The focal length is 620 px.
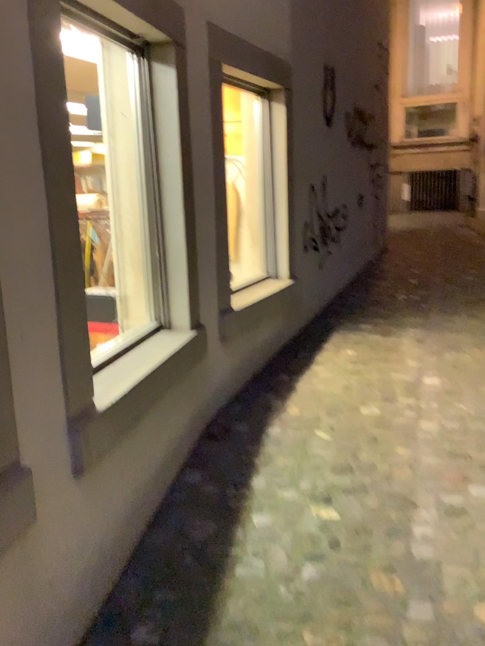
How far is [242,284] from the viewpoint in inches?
141

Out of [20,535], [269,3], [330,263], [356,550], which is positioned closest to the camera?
[20,535]

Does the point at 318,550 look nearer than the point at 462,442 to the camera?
Yes

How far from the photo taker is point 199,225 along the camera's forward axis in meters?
2.76

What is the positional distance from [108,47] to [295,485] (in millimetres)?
1916

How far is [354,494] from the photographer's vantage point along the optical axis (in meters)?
2.31

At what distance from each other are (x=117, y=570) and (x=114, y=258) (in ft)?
4.22

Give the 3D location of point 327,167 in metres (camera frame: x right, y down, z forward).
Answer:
(0.64, -1.17, 4.62)

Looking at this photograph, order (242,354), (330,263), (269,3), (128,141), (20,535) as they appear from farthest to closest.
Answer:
(330,263), (269,3), (242,354), (128,141), (20,535)

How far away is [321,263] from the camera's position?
447 cm

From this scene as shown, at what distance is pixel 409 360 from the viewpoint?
3556 mm

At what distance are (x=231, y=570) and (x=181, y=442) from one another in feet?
2.37

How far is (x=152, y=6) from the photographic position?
84.4 inches

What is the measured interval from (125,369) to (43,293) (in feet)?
2.26

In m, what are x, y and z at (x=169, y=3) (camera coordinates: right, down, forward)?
(-0.28, -1.21, 2.31)

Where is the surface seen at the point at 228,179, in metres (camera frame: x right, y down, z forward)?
(-0.07, -0.73, 3.11)

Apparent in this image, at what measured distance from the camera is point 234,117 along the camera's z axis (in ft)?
10.7

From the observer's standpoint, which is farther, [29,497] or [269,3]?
[269,3]

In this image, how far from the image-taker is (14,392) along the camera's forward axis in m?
1.41

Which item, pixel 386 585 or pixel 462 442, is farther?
pixel 462 442

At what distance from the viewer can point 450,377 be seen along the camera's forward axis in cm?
330

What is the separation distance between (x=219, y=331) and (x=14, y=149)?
173cm

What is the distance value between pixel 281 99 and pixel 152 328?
6.56ft
